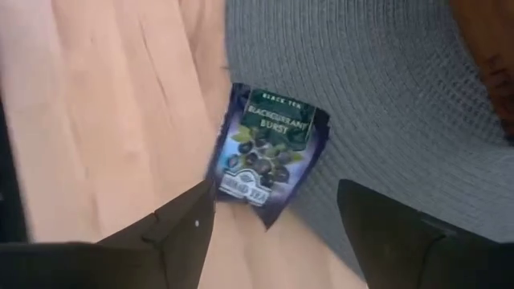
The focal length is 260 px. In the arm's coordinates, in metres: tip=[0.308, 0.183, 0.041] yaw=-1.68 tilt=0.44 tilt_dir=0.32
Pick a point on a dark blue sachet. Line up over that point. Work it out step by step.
Dark blue sachet: at (267, 154)
Where the gripper would land: (285, 182)
Offset right in the picture: about -0.011 m
Offset up in the picture: about 0.016 m
Picture right, in the arm's axes = (cos(yaw), sin(yaw)) = (cos(-1.68), sin(-1.68)) = (-0.109, -0.994)
Picture up, in the arm's axes = (-sin(yaw), cos(yaw)) = (0.994, -0.109)
Move = offset right * picture right + offset up * picture up = -0.011 * (-0.109, -0.994) + 0.016 * (0.994, -0.109) = (0.017, 0.009) m
Goal = tip + move = (0.308, 0.183) + (0.017, 0.009) = (0.325, 0.192) m
Length of the move = sqrt(0.017^2 + 0.009^2) = 0.019 m
Lined up before the move (within 0.02 m)? 0.019 < 0.02, so yes
